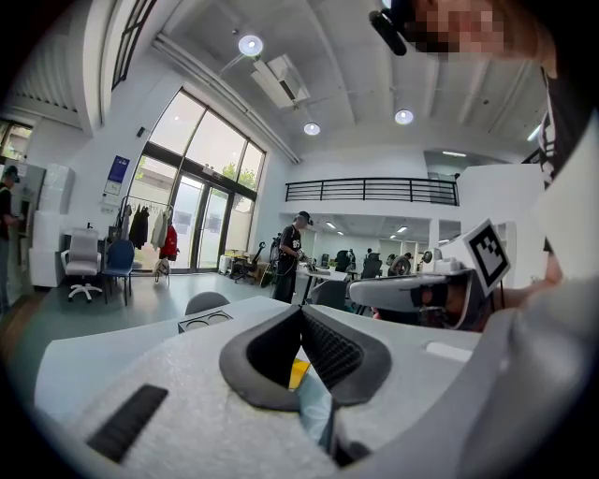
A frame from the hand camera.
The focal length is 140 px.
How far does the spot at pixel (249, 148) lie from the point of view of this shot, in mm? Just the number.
4420
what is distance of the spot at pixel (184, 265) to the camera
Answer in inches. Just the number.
116.7
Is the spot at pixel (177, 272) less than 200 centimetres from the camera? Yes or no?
No.
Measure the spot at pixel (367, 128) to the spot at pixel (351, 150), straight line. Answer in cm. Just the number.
117.5
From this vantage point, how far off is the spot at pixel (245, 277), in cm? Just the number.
397.8
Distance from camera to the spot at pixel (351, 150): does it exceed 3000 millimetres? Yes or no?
Yes.
